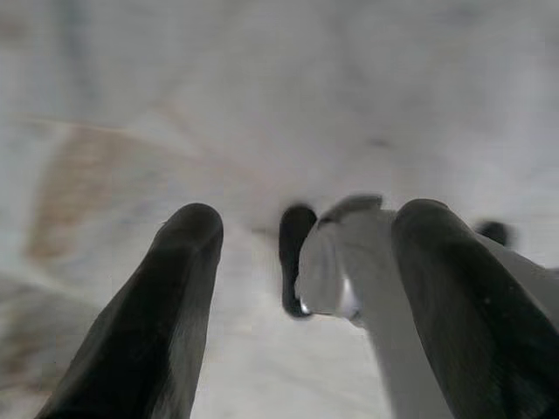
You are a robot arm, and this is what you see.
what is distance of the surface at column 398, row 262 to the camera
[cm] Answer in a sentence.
The distance from the camera to the surface at column 398, row 262 is 10.0 cm.

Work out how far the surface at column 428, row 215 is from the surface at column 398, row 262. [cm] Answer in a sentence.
The real-world distance between the surface at column 428, row 215 and the surface at column 398, row 262 is approximately 1.6 cm.

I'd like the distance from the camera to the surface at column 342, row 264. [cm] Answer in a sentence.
The surface at column 342, row 264 is at a depth of 24.5 cm.

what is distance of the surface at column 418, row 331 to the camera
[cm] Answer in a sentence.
The distance between the lens and the surface at column 418, row 331 is 8.9 cm.

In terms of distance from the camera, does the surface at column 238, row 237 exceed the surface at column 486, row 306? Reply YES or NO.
YES

